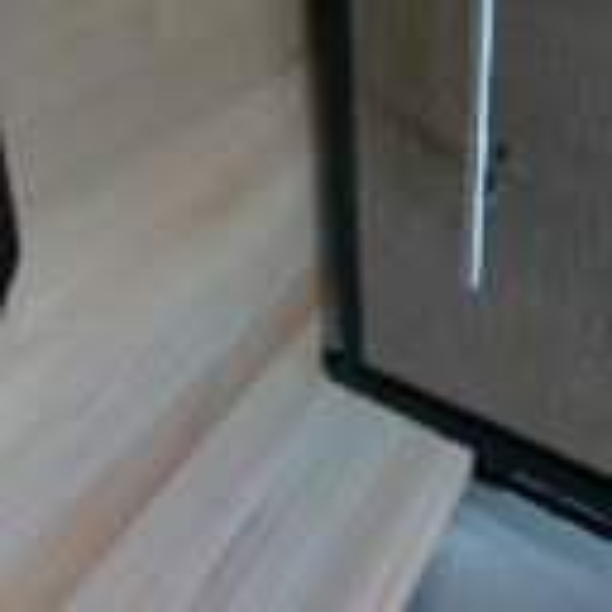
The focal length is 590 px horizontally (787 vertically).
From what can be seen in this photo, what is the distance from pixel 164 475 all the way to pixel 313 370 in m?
0.144

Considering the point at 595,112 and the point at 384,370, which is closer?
the point at 595,112

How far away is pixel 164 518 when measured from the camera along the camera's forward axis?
0.361 metres

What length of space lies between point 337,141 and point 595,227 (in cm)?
16.2

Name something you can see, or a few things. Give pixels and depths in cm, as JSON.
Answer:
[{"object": "silver bar handle", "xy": [480, 145], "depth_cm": 32.6}]

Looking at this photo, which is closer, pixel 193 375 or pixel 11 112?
pixel 11 112

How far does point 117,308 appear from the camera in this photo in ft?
1.016

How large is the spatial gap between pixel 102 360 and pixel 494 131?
23.1 cm

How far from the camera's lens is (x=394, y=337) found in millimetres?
419

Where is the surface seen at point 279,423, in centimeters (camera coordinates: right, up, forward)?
(-2.0, -6.6, 43.7)

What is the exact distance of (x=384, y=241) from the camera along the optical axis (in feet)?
1.306

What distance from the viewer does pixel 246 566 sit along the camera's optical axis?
0.429m

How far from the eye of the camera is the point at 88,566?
1.058 feet

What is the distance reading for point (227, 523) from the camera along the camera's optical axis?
0.407m

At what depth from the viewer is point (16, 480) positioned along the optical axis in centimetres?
28.2

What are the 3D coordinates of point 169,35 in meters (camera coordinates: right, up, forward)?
(-0.071, 0.104, 0.308)

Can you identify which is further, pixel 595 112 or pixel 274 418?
pixel 274 418

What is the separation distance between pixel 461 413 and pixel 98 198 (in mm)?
256
